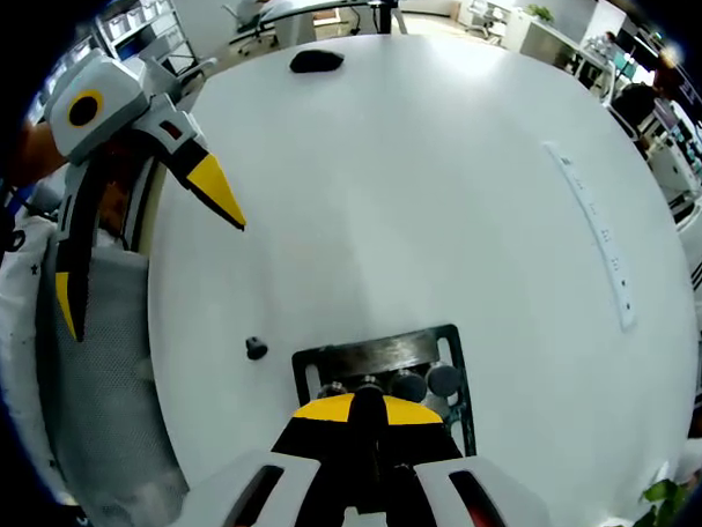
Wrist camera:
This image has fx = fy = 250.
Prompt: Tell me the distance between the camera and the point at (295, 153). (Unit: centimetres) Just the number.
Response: 26.2

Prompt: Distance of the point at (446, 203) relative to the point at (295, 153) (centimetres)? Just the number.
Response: 17.8

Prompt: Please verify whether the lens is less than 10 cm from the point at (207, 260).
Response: Nope.

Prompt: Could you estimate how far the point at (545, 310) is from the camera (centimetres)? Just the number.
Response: 18.4

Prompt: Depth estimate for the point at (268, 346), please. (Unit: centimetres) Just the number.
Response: 19.4

